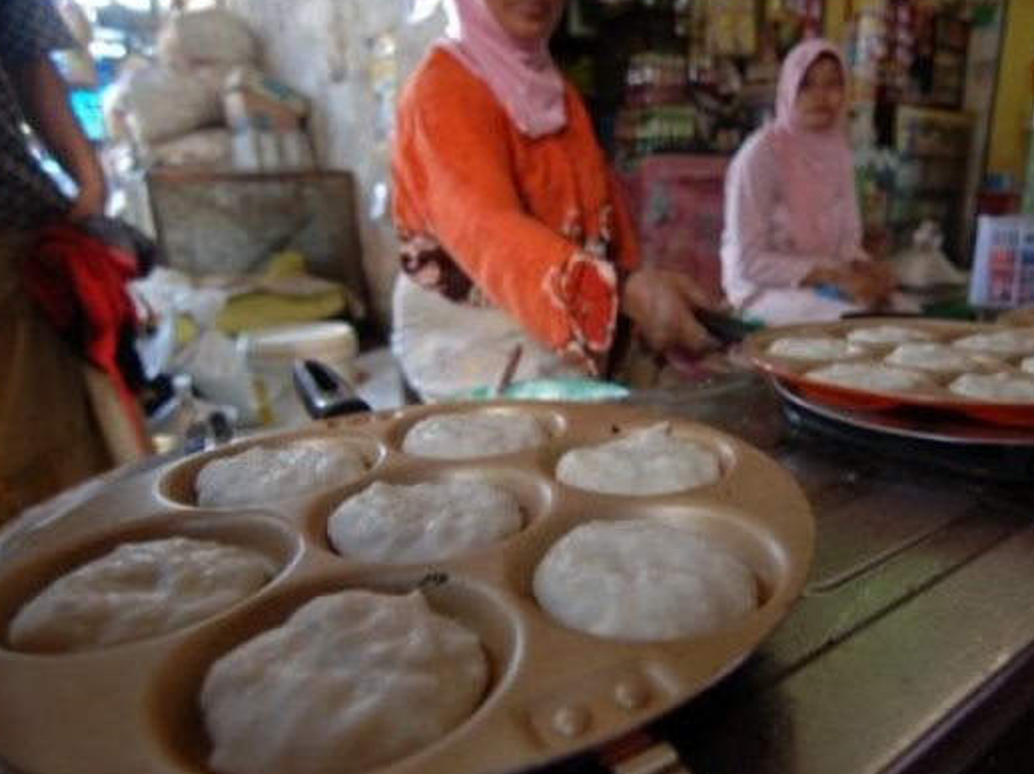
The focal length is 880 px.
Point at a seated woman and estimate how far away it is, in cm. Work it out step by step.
Location: (799, 204)
Edge pixels: (797, 322), (805, 40)
Span in the image = √((805 − 797)² + (322 − 40)²) = 282 px
True span ≈ 74.9 cm
Distance = focal length × true span / span in the image = 880 × 74.9 / 282 = 233.7 cm
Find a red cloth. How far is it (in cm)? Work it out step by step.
Location: (86, 298)
Edge pixels: (54, 224), (142, 431)
Span in the image = √((142 − 54)² + (431 − 224)²) = 225 px
True span ≈ 34.8 cm
Distance = focal length × true span / span in the image = 880 × 34.8 / 225 = 136.1 cm
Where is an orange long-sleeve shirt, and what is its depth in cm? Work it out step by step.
Location: (508, 212)
Edge pixels: (408, 84), (611, 344)
Span in the image = √((611 − 408)² + (344 − 84)²) = 330 px
True span ≈ 48.0 cm
Distance = focal length × true span / span in the image = 880 × 48.0 / 330 = 128.0 cm
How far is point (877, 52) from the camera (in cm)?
310.0
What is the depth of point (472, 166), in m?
1.242
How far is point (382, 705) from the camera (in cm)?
51.3
